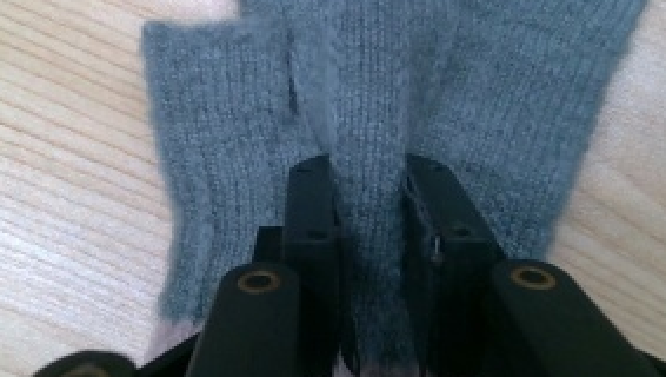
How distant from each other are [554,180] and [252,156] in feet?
0.184

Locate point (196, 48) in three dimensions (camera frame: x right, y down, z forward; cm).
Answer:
(-2.6, -2.7, 9.5)

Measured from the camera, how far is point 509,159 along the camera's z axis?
95 millimetres

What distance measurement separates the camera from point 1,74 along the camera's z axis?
0.381 feet

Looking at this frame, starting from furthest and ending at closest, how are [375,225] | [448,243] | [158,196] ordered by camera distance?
[158,196] → [375,225] → [448,243]

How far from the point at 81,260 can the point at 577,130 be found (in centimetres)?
10.9

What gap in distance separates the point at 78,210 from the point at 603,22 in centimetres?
11.7

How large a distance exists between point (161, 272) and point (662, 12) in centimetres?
12.8

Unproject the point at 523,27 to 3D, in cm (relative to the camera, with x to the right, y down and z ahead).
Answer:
(3.6, -3.0, 9.4)

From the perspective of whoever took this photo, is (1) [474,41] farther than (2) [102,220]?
No

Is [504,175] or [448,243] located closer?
[448,243]

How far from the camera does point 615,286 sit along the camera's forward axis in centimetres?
11.7

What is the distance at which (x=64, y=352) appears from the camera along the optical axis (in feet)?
0.384

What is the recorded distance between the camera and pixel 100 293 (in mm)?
117

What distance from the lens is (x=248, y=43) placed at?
9.4cm

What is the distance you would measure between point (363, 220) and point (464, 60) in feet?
0.117

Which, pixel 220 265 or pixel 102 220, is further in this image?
pixel 102 220

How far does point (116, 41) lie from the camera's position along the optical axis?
0.116 m

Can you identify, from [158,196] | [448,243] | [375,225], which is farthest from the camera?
[158,196]

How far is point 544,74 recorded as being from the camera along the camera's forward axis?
0.094 meters

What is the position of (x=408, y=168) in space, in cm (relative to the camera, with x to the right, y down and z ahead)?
(1.4, -0.4, 9.3)

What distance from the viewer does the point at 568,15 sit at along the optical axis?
0.309 ft
